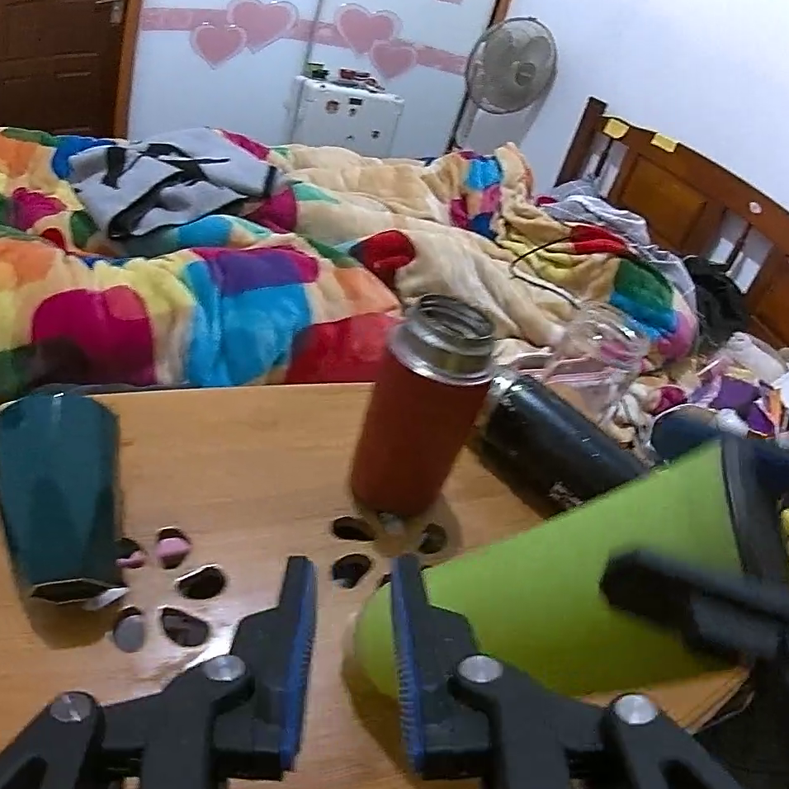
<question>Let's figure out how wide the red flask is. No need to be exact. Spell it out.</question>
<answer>Six centimetres.</answer>
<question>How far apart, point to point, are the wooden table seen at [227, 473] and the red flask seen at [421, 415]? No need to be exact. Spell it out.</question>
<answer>Thirteen centimetres.</answer>
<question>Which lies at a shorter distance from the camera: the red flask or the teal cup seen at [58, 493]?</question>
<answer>The teal cup.</answer>
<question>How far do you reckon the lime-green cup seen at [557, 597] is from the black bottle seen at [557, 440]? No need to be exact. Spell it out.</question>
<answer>Twenty-two centimetres.</answer>
